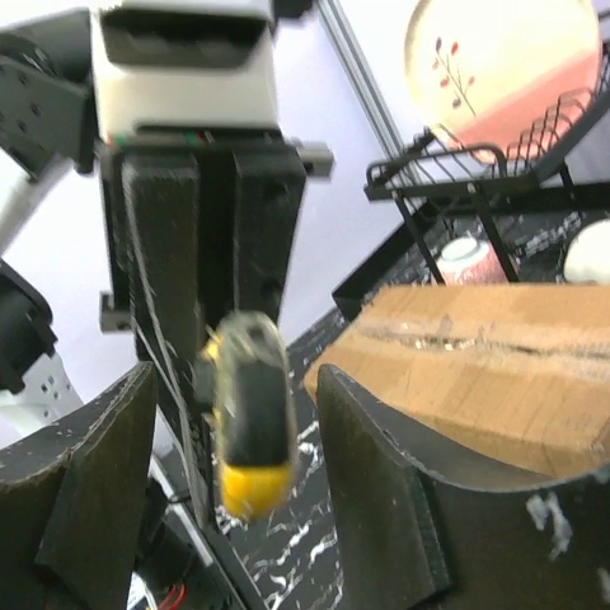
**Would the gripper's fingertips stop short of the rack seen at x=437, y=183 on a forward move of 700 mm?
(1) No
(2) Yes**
(1)

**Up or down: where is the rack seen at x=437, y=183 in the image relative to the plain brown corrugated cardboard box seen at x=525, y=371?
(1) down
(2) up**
(2)

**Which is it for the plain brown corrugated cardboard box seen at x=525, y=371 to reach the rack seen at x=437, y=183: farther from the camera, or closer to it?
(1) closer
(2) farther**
(2)

